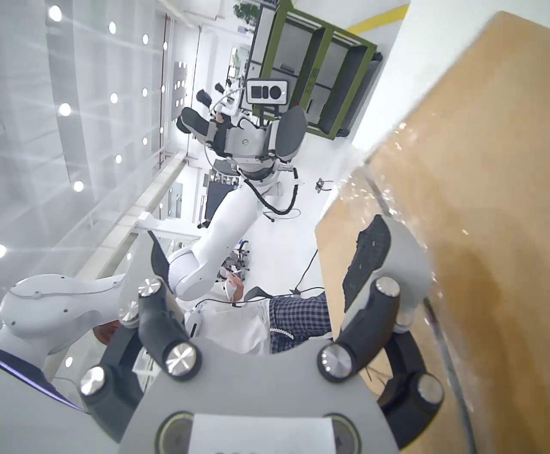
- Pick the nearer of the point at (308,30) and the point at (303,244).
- Between the point at (308,30) and the point at (303,244), the one more in the foreground is the point at (308,30).
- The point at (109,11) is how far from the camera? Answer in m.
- The point at (109,11) has a depth from the camera of 3.29 meters.
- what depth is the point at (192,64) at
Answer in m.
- The point at (192,64) appears at a camera distance of 4.94 meters.
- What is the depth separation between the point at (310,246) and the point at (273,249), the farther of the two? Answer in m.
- In this image, the point at (273,249) is behind the point at (310,246) by roughly 1.00 meters.
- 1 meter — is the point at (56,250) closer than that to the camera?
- Nope
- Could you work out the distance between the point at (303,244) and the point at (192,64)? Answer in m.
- The point at (303,244) and the point at (192,64) sit about 5.53 meters from each other.
